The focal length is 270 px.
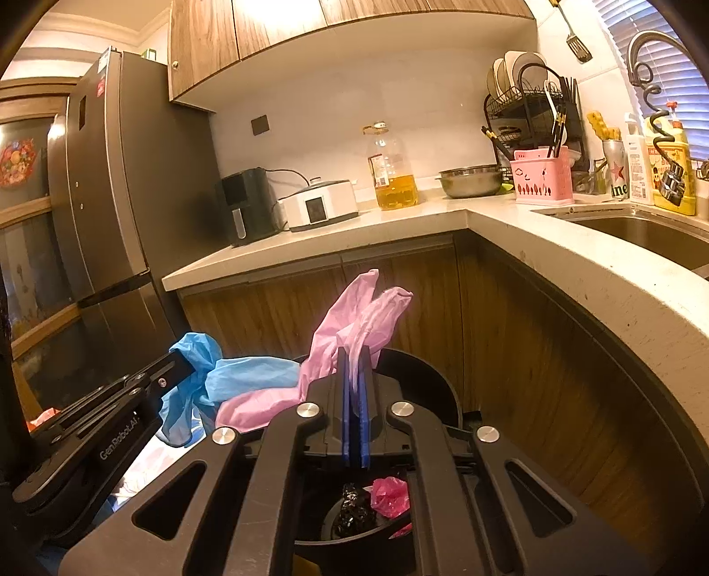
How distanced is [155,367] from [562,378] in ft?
1.388

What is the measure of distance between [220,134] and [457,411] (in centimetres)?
151.6

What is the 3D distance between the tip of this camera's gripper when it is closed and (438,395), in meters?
0.140

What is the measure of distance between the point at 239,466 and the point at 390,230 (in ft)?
2.061

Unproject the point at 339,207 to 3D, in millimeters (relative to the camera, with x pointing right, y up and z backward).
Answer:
(-47, 285, -915)

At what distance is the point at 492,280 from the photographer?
0.562 metres

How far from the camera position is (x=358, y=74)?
96.4 centimetres

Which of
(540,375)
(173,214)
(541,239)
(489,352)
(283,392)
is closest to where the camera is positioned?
(283,392)

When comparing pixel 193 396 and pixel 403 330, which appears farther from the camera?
pixel 403 330

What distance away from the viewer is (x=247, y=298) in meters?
0.789

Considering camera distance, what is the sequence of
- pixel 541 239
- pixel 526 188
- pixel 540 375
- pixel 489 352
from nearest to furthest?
pixel 541 239 → pixel 540 375 → pixel 526 188 → pixel 489 352

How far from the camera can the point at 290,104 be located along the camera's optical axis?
3.452ft

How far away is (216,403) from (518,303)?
475 millimetres

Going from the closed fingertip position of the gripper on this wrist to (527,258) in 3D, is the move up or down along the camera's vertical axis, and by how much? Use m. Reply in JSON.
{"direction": "up", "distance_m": 0.077}

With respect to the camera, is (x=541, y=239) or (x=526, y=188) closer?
(x=541, y=239)

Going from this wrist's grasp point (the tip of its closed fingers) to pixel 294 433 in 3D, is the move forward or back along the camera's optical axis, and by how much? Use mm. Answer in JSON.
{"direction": "back", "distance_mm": 61}

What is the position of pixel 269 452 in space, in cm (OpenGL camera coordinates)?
(-2.2, -4.3, -6.1)

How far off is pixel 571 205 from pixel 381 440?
0.638m

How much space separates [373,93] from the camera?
99.4cm

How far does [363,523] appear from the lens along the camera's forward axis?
0.894 feet

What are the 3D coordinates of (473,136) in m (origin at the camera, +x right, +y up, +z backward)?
(0.543, 0.687, -1.003)

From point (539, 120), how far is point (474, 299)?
776mm

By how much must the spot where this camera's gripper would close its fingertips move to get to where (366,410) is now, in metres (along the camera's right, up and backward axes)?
(0.003, -0.002, 0.047)

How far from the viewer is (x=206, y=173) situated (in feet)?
3.554

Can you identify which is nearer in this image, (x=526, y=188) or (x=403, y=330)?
(x=526, y=188)

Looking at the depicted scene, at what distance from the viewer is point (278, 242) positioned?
0.757 metres

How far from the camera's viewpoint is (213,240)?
1.120m
